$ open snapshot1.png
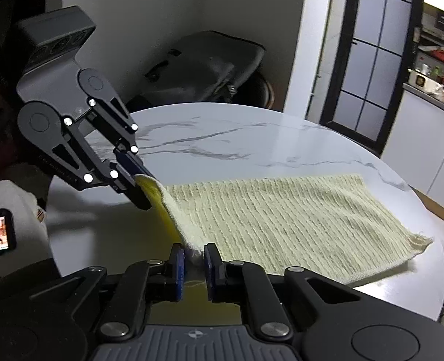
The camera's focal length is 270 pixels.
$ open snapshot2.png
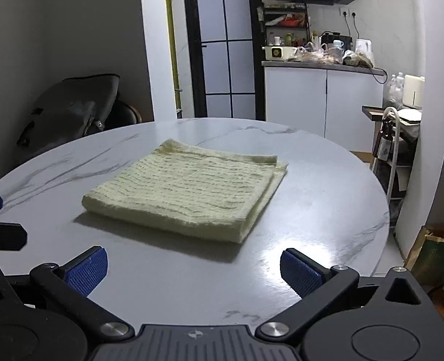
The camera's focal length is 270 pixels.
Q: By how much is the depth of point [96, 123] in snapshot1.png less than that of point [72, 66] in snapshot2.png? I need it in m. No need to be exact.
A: 0.62
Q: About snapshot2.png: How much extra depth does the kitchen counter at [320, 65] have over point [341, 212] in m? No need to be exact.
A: 1.45
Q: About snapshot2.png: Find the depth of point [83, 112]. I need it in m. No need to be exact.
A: 0.73
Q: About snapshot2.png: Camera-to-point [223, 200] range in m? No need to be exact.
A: 0.23
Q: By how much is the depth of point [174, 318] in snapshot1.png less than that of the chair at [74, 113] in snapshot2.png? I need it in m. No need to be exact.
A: 0.58
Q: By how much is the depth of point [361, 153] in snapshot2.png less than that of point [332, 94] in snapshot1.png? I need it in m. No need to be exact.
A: 0.29
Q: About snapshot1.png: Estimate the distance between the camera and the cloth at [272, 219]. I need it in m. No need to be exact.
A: 0.23
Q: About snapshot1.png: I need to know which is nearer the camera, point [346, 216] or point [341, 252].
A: point [341, 252]
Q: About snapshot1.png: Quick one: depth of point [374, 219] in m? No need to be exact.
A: 0.28
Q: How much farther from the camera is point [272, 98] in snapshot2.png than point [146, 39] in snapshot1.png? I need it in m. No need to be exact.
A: 1.06
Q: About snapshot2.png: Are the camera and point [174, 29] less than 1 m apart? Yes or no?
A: no
